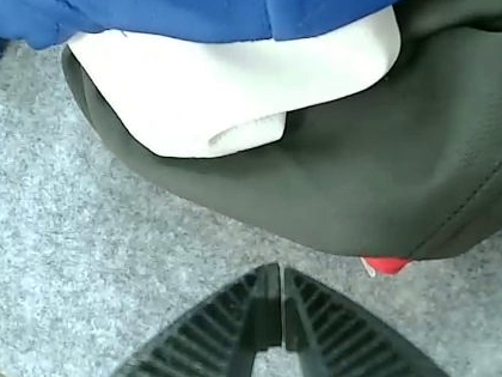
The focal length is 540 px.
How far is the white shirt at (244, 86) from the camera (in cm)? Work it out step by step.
True size: about 8.4 cm
Opposite edges: (105, 98), (384, 74)
Size in pixels = sqrt((384 - 105)^2 + (98 - 74)^2) = 280 px
Depth = focal length * true size / size in pixels = 540 * 8.4 / 280 = 16.2 cm
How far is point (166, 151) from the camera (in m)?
0.166
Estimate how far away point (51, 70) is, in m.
0.241
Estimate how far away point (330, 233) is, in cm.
15.8
